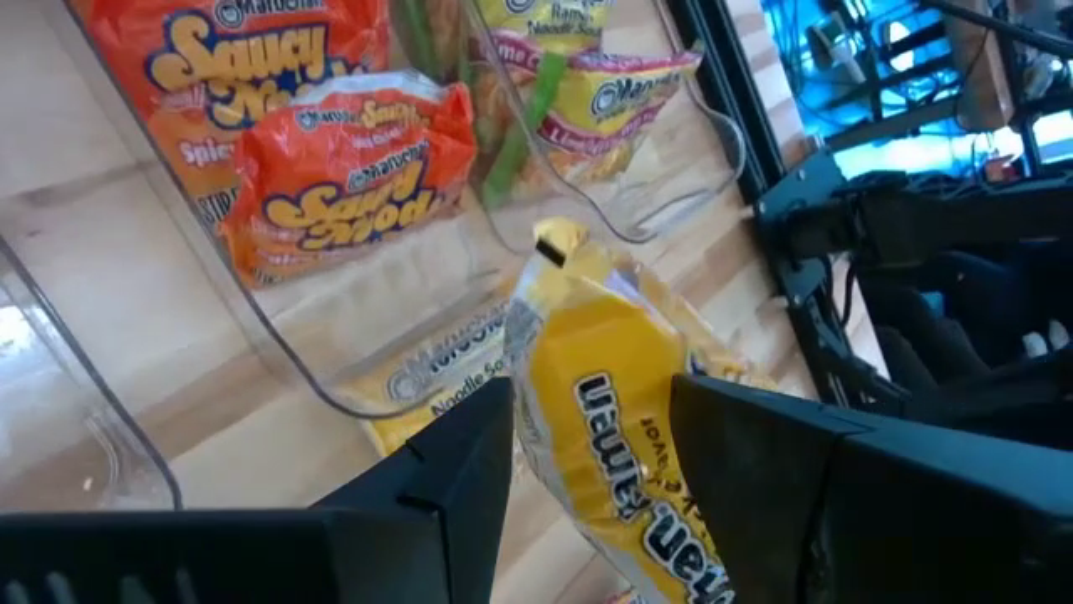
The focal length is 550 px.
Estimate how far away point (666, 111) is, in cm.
53.3
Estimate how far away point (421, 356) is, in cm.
29.9
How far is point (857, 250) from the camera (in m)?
0.521
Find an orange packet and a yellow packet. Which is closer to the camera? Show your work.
Orange packet: pixel (356, 158), depth ≈ 22.0 cm
Yellow packet: pixel (606, 334), depth ≈ 10.9 cm
Depths: 10.9 < 22.0
Closer: yellow packet
